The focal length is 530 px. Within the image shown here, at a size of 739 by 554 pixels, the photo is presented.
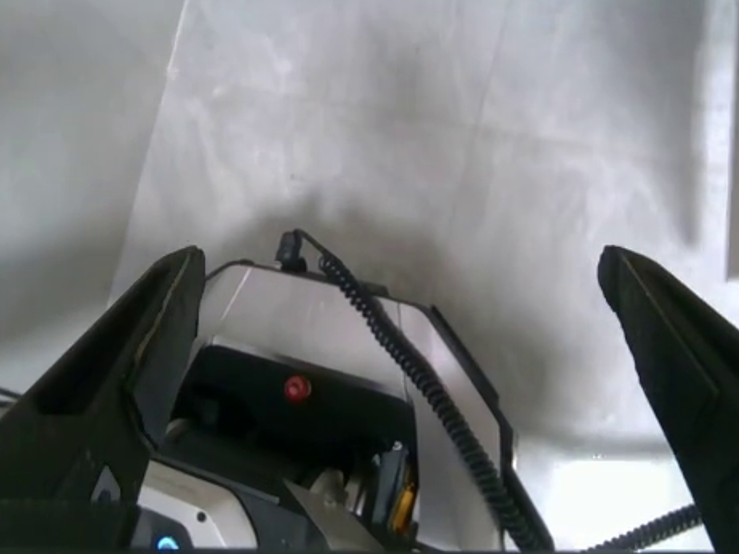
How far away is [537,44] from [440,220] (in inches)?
11.23

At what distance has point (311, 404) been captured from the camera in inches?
21.70

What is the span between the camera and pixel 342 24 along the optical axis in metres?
0.83

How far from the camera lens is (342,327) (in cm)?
54.8

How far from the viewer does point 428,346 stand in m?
0.52

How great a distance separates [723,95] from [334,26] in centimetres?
56.4

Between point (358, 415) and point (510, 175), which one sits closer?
point (358, 415)

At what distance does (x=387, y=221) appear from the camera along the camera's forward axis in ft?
2.61

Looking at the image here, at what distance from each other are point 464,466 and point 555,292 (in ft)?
1.04

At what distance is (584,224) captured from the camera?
0.71m

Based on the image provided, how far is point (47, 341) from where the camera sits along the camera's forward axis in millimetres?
847

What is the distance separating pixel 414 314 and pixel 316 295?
106 mm

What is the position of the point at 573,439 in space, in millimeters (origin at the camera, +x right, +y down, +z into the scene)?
(269, 216, 699)

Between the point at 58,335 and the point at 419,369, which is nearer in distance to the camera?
the point at 419,369

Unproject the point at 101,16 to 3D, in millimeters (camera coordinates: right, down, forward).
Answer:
(-398, -388, 772)

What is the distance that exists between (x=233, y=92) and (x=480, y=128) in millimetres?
421

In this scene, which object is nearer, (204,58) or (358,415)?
(358,415)

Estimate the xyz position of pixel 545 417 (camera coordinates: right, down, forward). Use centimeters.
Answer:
(23.7, 18.9, 71.1)

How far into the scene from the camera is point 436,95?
785 mm

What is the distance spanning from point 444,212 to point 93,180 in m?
0.56

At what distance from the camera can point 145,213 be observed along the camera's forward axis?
92.9 cm
